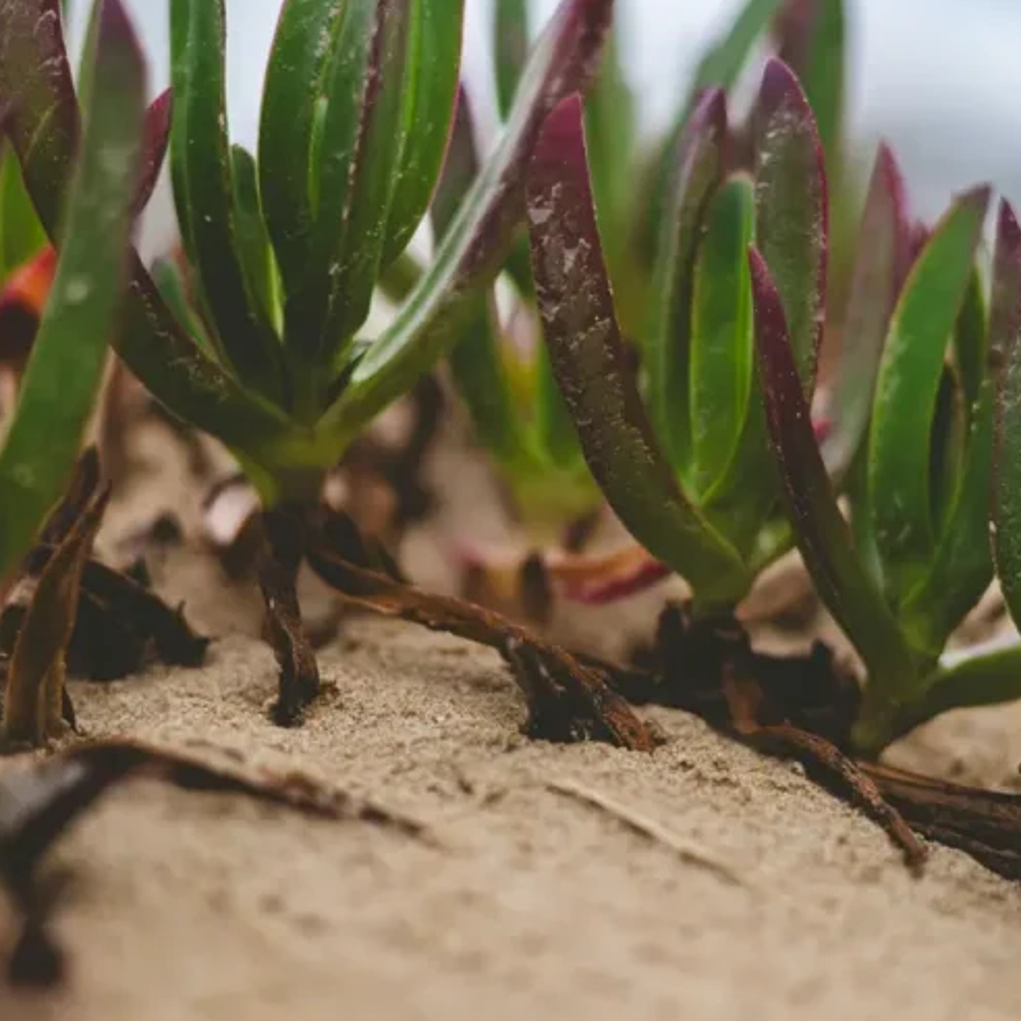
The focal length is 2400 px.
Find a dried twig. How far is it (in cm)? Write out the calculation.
Location: (646, 829)
Edges: (546, 779), (748, 882)
Span in pixels = √((748 − 546)² + (882 − 779)²) = 227 px
Actual span ≈ 2.8 cm
Depth = focal length × actual span / span in pixels = 2400 × 2.8 / 227 = 29.6 cm
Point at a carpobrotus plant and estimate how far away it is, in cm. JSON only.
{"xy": [304, 181], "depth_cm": 34.7}
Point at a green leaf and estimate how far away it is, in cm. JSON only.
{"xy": [65, 320], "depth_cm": 27.5}
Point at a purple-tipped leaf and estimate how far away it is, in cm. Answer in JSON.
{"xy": [52, 169], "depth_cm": 32.7}
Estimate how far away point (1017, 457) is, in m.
0.324
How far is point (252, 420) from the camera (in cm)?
35.5
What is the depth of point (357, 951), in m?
0.251
